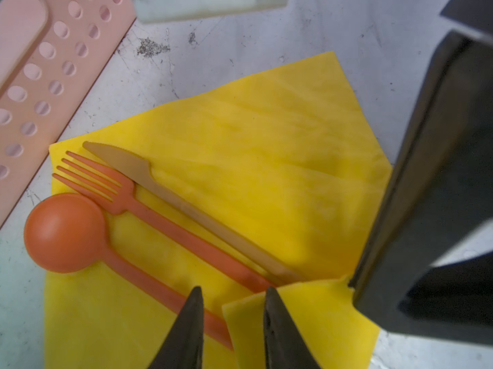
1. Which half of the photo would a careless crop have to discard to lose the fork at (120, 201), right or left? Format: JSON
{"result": "left"}
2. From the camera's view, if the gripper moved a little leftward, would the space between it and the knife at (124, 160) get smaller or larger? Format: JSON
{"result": "smaller"}
